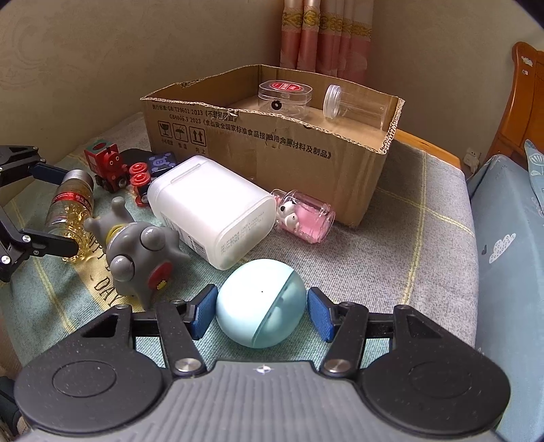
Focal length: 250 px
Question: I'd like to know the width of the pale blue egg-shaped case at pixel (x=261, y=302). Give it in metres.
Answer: About 0.044 m across.

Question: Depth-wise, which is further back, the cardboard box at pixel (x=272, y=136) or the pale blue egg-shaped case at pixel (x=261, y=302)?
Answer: The more distant is the cardboard box.

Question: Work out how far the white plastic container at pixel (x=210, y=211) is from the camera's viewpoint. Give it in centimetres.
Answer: Looks like 16.1 cm.

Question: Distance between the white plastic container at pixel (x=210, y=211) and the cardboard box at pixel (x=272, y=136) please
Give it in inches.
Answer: 3.0 in

